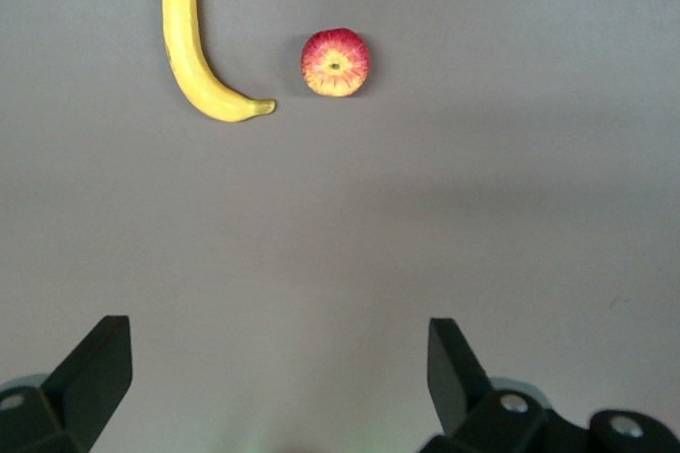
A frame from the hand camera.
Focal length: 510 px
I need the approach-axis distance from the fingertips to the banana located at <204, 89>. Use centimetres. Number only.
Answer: 41.2
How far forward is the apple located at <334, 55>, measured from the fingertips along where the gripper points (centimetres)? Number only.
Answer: 37.7
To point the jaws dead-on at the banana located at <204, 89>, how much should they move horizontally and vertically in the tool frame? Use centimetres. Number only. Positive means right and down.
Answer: [-11.0, -9.8]
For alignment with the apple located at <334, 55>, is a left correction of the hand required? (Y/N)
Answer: N
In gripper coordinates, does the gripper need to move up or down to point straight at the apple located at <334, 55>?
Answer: up
